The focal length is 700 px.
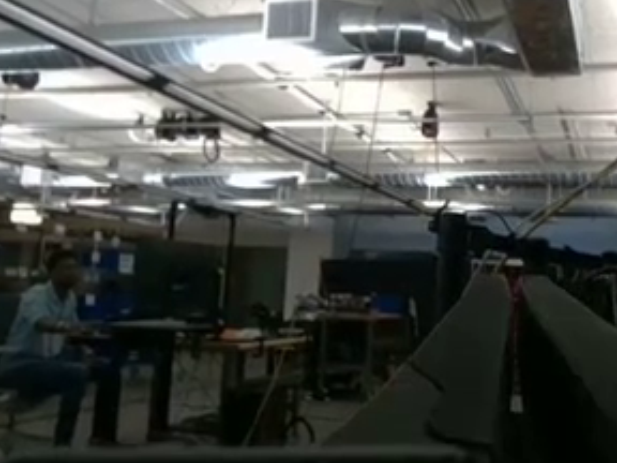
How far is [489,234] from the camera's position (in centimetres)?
131.7

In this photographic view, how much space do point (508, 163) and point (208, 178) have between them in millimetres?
2395

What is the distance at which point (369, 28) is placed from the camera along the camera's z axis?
3.743 m

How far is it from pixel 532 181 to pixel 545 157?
22.1 centimetres

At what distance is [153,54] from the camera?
4.251 meters

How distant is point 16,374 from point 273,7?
2886mm

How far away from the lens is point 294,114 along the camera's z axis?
5.569 meters

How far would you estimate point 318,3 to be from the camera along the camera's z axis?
3.758 meters

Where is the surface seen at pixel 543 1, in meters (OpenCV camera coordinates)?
(1.128, -1.119, 3.169)

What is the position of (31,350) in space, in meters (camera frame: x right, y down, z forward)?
(-1.740, 0.754, 4.978)

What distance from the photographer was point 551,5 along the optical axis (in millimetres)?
3198

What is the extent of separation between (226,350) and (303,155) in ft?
5.228

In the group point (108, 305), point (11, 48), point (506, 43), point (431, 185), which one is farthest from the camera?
point (431, 185)

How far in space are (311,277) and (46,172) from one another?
231.4 cm

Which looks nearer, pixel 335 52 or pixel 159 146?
pixel 335 52

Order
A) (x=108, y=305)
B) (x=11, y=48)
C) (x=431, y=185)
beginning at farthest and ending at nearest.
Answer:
(x=431, y=185), (x=108, y=305), (x=11, y=48)

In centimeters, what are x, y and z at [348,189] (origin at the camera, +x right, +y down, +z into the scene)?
(32.9, -33.3, 556.1)

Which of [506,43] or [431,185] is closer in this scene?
[506,43]

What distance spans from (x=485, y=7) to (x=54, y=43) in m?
2.441

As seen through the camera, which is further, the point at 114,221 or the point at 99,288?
the point at 114,221

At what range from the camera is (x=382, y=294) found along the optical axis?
520.7cm

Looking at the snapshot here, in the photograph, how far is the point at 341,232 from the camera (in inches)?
216.77

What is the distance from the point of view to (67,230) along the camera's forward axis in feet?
19.370
